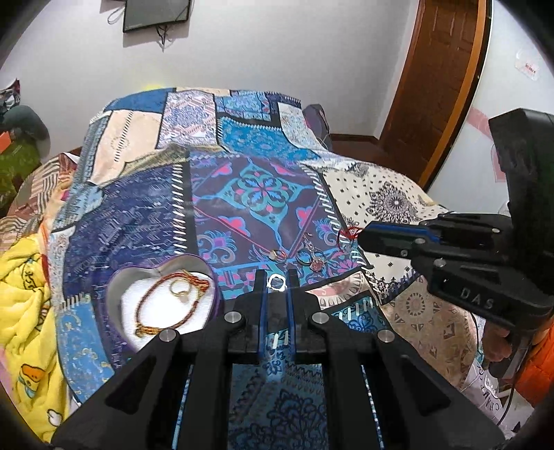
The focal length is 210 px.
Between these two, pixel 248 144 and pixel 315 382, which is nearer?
pixel 315 382

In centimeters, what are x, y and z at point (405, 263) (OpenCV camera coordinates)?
(16.2, 5.1, 23.3)

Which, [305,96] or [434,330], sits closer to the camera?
[434,330]

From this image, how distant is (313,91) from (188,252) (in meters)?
1.68

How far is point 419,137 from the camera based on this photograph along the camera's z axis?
1.47 meters

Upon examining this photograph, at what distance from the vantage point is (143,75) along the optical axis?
868 mm

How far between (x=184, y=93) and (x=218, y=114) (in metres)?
0.18

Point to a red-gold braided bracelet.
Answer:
(163, 305)

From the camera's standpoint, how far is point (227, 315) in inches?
3.10

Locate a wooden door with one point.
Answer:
[440,87]

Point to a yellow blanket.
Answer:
(21, 277)

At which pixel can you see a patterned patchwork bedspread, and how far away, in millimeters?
(249, 194), 269 millimeters

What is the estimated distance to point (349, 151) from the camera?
5.919 feet

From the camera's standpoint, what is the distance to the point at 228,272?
201 millimetres

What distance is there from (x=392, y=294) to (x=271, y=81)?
152.7cm

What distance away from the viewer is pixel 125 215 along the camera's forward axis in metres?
0.21

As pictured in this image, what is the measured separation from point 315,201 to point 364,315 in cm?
16.9

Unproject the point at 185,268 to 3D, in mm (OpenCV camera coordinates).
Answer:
(-80, 40, 171)

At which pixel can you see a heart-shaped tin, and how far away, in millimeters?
[118, 287], 137 millimeters

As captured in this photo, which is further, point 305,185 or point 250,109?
point 250,109

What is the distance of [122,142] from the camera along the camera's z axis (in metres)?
0.41

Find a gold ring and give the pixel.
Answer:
(180,287)

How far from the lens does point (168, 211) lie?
23.2 centimetres
